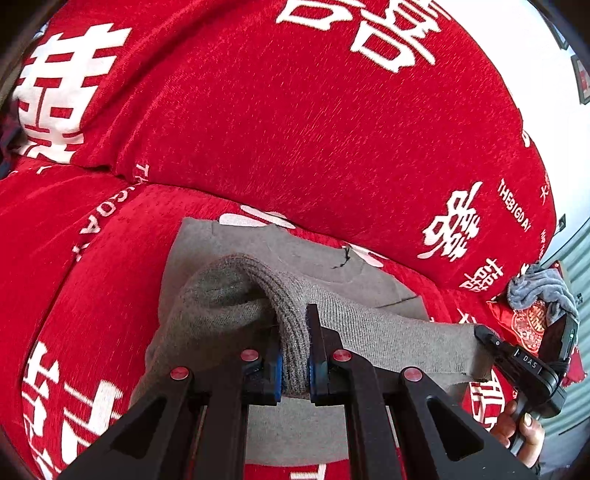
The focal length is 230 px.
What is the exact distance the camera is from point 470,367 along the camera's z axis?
188mm

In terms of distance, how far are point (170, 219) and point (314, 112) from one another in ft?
0.798

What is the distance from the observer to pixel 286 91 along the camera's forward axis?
9.28 inches

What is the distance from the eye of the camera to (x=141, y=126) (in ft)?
0.798

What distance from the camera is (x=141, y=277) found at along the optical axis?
211 mm

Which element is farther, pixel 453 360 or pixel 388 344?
pixel 453 360

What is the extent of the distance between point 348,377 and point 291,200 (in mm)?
300

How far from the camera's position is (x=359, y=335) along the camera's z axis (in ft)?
0.483

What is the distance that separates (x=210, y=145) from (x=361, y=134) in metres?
0.209

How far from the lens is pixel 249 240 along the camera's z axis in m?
0.306

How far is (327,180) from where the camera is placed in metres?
0.311

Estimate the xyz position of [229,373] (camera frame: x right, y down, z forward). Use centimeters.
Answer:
(-2.4, 4.2, 6.9)

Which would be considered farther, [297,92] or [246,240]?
[246,240]

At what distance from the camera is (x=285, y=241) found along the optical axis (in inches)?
13.57

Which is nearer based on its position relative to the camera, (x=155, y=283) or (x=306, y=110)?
(x=155, y=283)

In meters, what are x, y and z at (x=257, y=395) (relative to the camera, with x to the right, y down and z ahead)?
(-0.013, 0.048, 0.065)

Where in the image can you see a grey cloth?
(542, 288)

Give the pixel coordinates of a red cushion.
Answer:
(524, 325)

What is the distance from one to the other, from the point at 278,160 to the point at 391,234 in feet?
0.779

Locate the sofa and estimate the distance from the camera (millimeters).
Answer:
[332,140], 277 millimeters

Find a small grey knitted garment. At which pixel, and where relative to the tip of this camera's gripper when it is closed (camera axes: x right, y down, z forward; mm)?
(229, 295), offset (-38, -10, -9)
